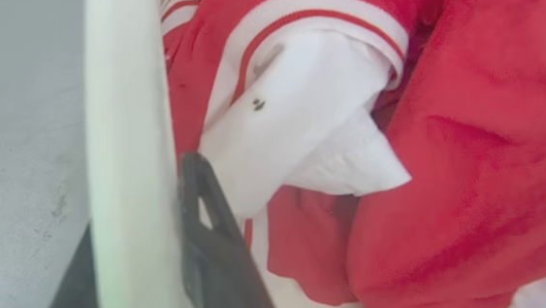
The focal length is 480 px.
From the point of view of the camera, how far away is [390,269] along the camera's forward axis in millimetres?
235

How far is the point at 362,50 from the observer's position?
189mm

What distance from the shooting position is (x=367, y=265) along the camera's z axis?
0.233 m

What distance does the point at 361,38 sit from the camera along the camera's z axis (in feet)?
0.615

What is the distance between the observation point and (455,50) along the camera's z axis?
210 millimetres

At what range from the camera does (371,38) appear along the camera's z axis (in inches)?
7.43

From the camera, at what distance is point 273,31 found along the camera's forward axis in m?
0.187

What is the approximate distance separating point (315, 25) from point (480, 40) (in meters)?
0.068

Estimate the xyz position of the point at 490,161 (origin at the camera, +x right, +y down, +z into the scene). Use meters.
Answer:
(0.089, 0.003, 0.219)

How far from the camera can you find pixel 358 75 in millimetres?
187

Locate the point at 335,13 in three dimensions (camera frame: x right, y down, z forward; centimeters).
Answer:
(2.3, -5.4, 18.8)

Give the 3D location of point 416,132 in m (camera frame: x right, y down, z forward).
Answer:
(0.057, -0.009, 0.209)

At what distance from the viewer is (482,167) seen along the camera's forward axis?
8.54 inches
